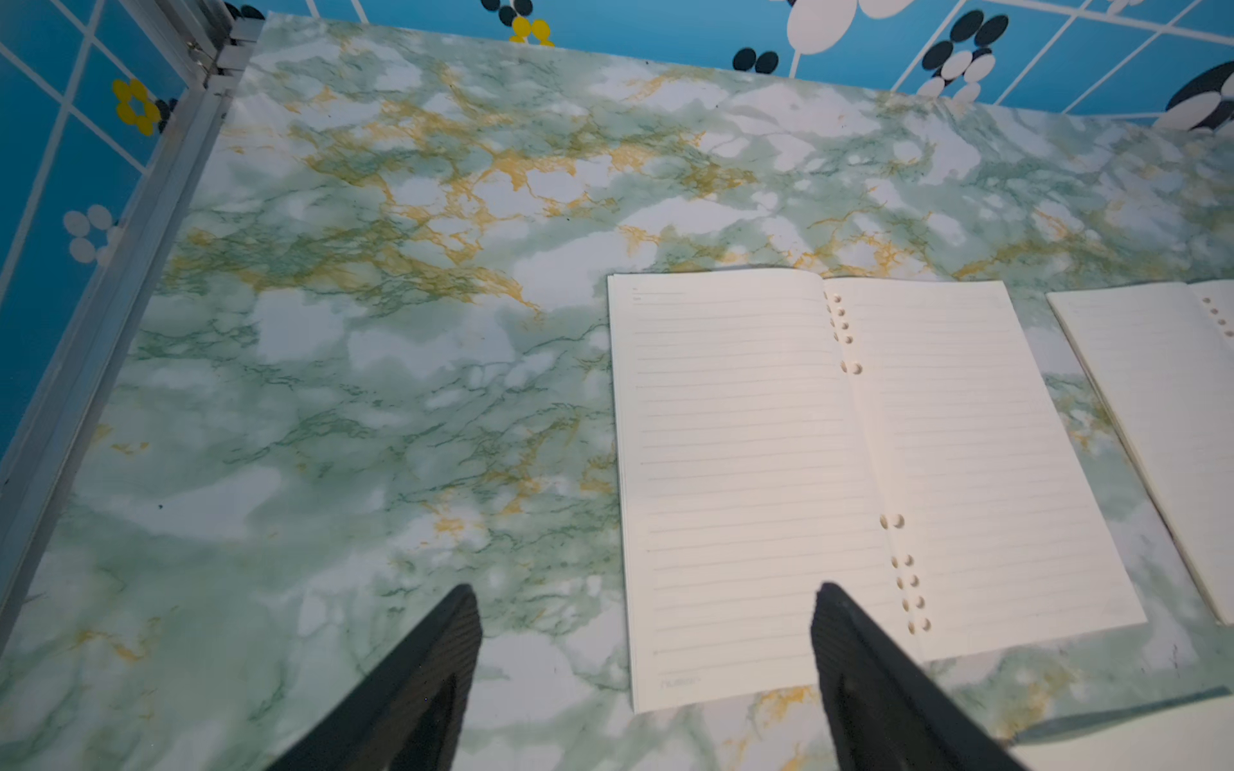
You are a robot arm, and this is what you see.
For a two-finger grasp, how wide is the punched page at pixel x=752, y=509?
=> Somewhere near 14.6 centimetres.
Estimate the true distance between the punched page at pixel x=752, y=509 and the notebook at pixel x=842, y=437.
=> Around 7.2 centimetres.
